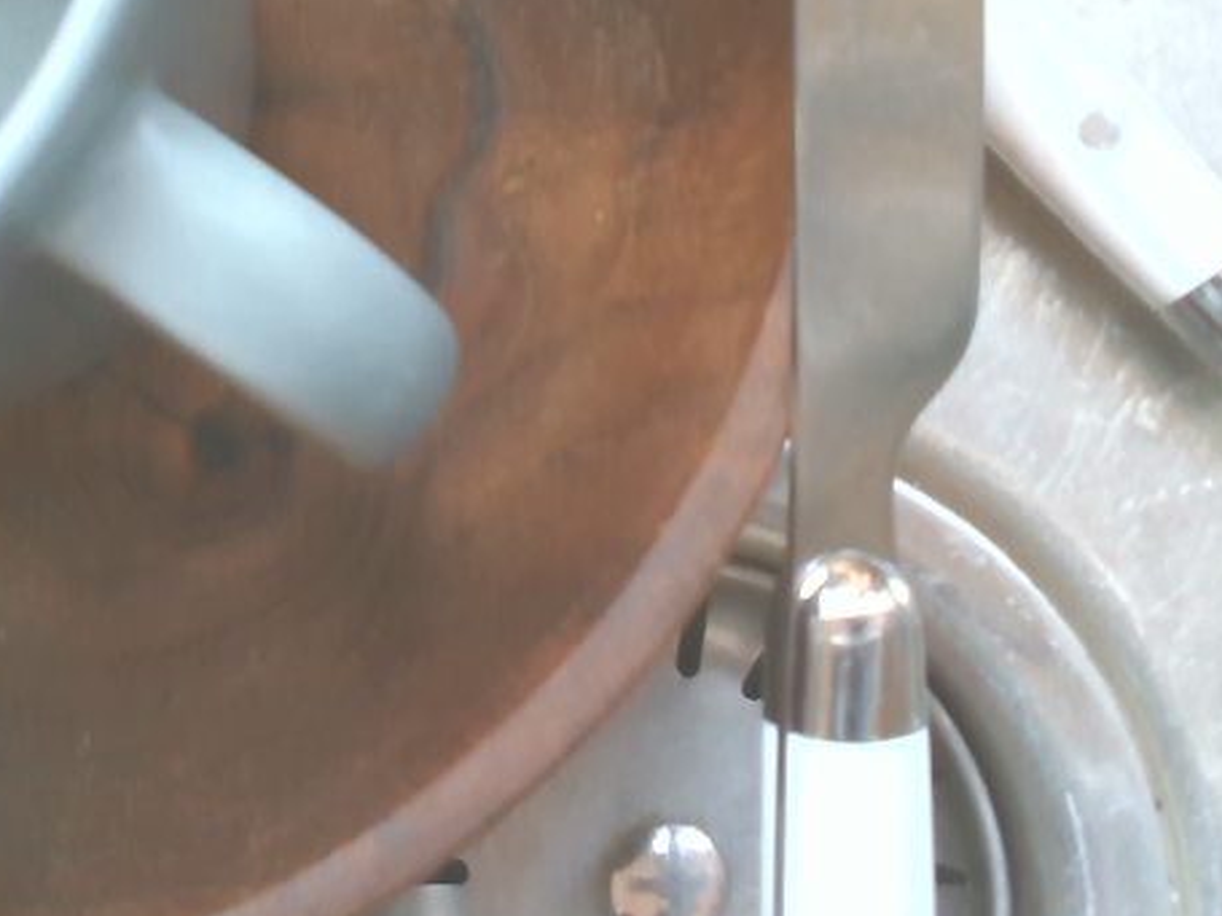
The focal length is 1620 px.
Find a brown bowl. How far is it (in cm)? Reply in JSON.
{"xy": [84, 672], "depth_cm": 17.0}
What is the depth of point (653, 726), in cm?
19.3
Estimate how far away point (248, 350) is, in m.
0.106
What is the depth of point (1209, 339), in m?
0.187
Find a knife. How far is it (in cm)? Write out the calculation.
Location: (1081, 135)
Opposite edges: (1101, 260), (1205, 167)
Apparent size = √((1205 - 1101)² + (260 - 167)²) = 140 px
Real size ≈ 1.6 cm
Distance from the camera = focal length · real size / apparent size = 1620 · 1.6 / 140 = 18.5 cm
